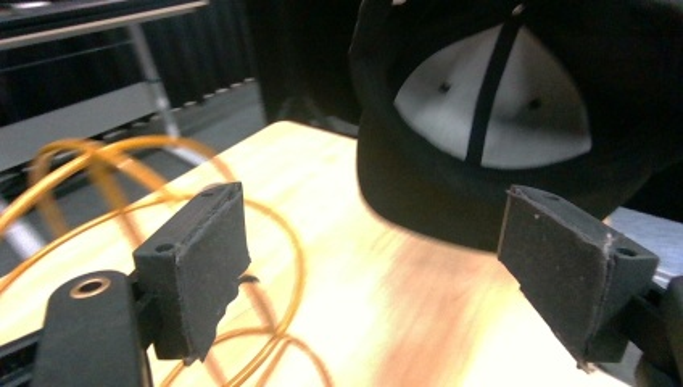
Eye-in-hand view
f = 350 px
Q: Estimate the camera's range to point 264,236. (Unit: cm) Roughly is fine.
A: Maybe 47 cm.
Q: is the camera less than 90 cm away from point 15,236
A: No
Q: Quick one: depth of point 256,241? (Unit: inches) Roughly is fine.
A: It's 18 in away.
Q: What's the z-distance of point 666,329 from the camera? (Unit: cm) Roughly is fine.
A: Estimated at 6 cm.
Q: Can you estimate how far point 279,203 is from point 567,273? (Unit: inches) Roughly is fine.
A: The distance is about 18 in.
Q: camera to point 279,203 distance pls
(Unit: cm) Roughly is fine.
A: Close to 52 cm.
